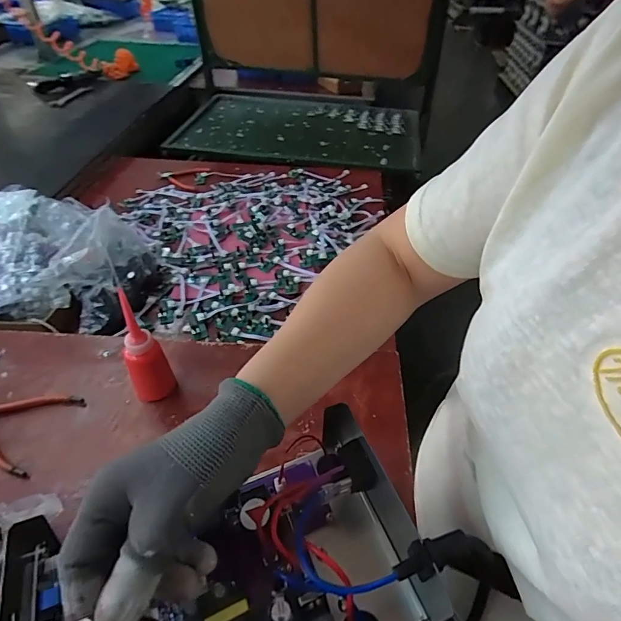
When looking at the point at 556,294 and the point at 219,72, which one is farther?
the point at 219,72

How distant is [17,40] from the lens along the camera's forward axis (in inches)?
73.71

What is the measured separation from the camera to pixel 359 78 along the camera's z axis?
1.766 m

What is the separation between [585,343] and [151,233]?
93.4cm

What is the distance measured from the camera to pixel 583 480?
188mm

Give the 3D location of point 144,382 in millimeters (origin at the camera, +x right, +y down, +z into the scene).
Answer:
(-203, 88, 535)

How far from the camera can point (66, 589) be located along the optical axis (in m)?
0.226

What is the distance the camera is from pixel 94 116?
1.416 metres

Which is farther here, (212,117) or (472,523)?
(212,117)

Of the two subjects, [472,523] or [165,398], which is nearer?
[472,523]

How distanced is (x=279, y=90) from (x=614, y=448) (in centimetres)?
187.9

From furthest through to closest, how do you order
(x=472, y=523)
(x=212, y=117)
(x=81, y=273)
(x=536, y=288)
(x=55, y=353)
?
(x=212, y=117)
(x=81, y=273)
(x=55, y=353)
(x=472, y=523)
(x=536, y=288)

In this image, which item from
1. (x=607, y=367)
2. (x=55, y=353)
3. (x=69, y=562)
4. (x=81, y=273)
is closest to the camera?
(x=607, y=367)

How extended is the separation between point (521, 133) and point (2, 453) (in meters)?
0.599

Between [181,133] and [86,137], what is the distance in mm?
288

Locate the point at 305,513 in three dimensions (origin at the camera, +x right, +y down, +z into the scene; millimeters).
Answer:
(-3, 136, 289)

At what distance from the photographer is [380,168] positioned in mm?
1278

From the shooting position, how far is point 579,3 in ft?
4.247

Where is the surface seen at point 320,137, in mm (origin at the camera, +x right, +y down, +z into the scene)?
(38, -610, 1460)

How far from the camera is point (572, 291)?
0.194 metres

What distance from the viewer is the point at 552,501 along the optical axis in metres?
0.200

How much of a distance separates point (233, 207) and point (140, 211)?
0.221 meters

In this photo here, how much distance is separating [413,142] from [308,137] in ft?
1.228
